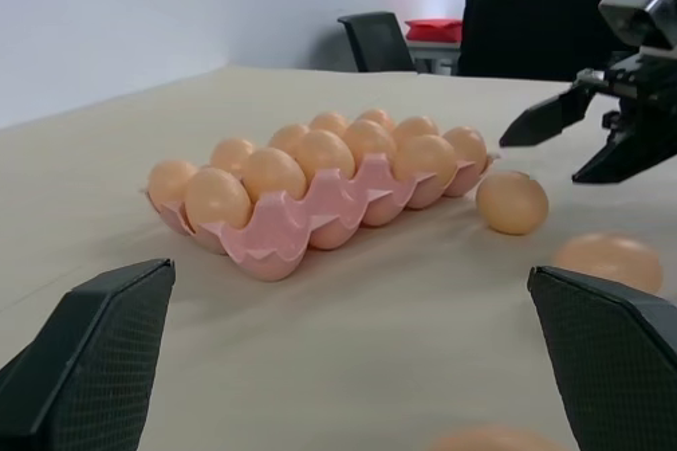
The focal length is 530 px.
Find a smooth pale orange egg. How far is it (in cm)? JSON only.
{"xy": [271, 171], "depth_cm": 31.9}
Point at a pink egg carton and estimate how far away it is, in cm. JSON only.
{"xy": [322, 220], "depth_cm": 29.8}
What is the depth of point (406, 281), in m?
0.297
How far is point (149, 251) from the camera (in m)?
0.342
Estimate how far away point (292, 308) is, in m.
0.277
